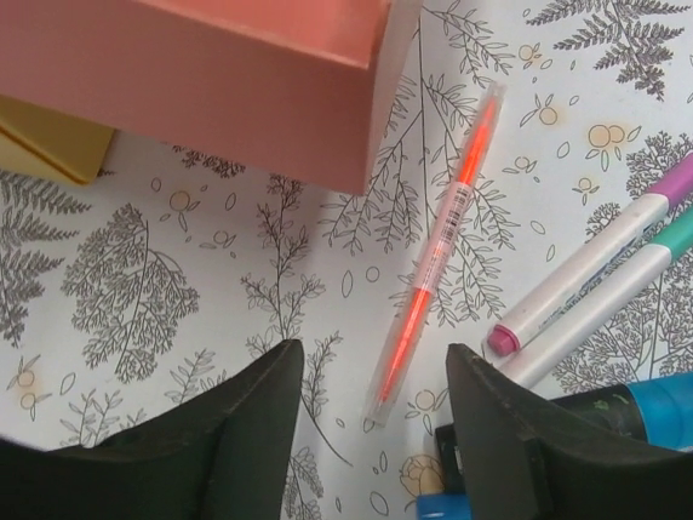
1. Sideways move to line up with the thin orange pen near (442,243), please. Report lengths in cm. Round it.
3 cm to the right.
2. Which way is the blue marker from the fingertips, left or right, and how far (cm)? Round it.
10 cm to the right.
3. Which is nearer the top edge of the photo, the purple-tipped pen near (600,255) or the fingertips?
The purple-tipped pen near (600,255).
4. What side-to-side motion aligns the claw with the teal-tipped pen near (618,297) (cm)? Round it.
10 cm to the right.
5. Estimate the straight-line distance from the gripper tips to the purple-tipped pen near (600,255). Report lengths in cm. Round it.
10 cm.
